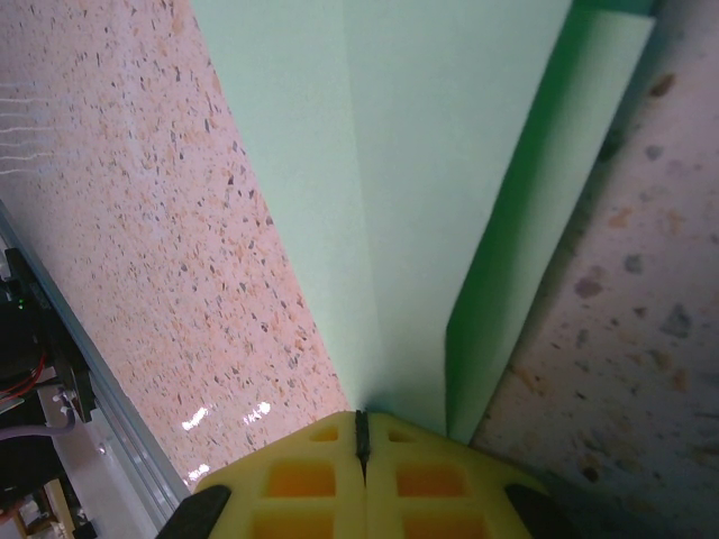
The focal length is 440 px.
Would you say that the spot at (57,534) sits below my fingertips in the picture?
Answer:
Yes.
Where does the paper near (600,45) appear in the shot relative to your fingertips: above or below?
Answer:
In the shot, the paper near (600,45) is above the fingertips.
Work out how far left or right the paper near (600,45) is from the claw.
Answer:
That's 2.3 cm right.
